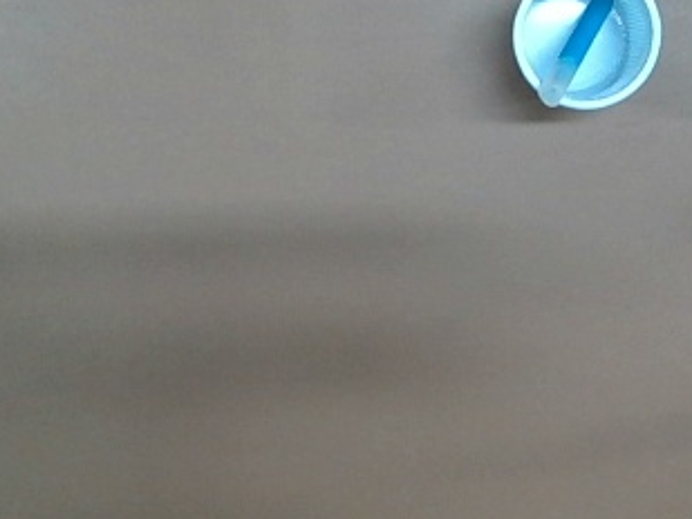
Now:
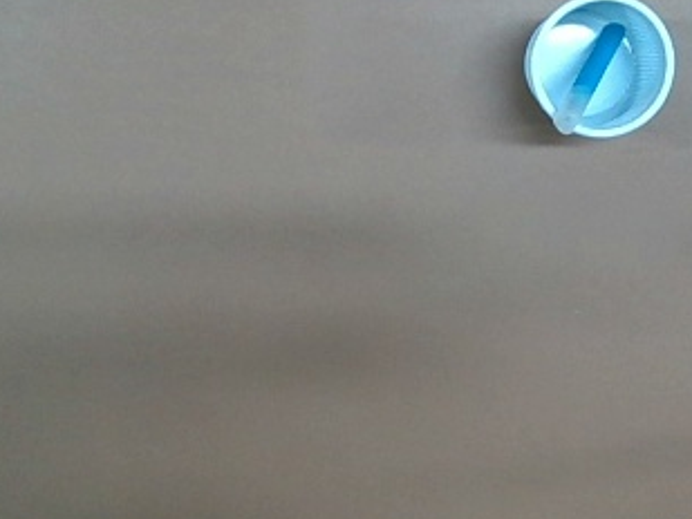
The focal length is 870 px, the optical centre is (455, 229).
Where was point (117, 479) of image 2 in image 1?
[122, 476]
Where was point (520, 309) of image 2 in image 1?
[519, 290]
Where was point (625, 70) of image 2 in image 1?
[615, 42]
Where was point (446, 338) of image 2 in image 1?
[445, 323]
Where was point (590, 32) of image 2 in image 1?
[578, 5]
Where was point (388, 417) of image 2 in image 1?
[390, 404]
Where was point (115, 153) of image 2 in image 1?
[105, 148]
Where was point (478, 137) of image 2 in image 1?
[468, 117]
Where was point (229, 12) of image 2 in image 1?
[212, 1]
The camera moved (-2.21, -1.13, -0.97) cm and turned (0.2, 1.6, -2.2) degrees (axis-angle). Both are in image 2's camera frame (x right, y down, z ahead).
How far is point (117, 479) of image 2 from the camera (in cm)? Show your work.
Match in image 1: (122, 476)
Lens distortion: small
Corrected for the turn = (122, 476) rotated by (-0.2, -1.6, 2.2) degrees = (84, 469)
Disparity in x = 84 - 117 = -33 px
Pixels from centre = 84 - 455 = -371 px
Depth = (focal length * move right - pixels from centre * move ahead) / disparity = (870 * (-2.21) - (-371) * (-0.97)) / (-33) = (-1922.7 - 359.87) / (-33) = -2282.57 / (-33) = 69.2 cm
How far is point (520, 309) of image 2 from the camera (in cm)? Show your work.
Match in image 1: (519, 290)
Lens distortion: small
Corrected for the turn = (519, 290) rotated by (-0.2, -1.6, 2.2) degrees = (492, 295)
Disparity in x = 492 - 520 = -28 px
Pixels from centre = 492 - 455 = 37 px
Depth = (focal length * move right - pixels from centre * move ahead) / disparity = (870 * (-2.21) - 37 * (-0.97)) / (-28) = (-1922.7 - (-35.89)) / (-28) = -1886.81 / (-28) = 67.4 cm
